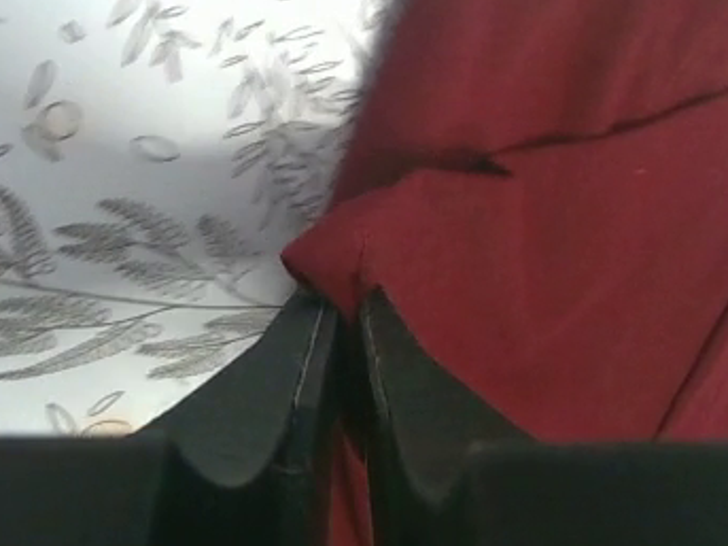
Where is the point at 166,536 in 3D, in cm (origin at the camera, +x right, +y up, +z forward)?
(-0.8, -1.0, 3.3)

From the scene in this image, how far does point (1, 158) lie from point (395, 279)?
0.077 metres

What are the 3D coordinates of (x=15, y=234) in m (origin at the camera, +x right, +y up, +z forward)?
(-0.055, 0.006, 0.130)

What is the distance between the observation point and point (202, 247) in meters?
0.150

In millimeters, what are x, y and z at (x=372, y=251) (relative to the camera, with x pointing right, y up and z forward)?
(2, 4, 158)

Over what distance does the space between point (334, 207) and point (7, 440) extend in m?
0.127

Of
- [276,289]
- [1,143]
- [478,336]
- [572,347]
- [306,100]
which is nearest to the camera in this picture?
[1,143]

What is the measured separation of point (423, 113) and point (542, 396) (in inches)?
3.77

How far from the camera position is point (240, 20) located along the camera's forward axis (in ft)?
0.427

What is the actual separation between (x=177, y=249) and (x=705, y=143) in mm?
132

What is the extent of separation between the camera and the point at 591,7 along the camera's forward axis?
158 mm

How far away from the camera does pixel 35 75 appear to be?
0.387 ft

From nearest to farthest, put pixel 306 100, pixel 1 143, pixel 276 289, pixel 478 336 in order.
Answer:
pixel 1 143 < pixel 306 100 < pixel 276 289 < pixel 478 336

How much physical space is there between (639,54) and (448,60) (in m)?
0.050

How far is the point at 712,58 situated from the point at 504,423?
136 millimetres

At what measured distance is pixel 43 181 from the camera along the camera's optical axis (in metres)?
0.127

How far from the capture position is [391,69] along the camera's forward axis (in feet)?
0.485

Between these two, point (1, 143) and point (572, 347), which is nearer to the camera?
point (1, 143)

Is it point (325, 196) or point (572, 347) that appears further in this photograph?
point (572, 347)

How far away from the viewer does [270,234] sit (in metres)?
0.157

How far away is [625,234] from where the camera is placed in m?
0.203

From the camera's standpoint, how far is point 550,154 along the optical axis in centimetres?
17.6

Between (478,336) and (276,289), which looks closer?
(276,289)
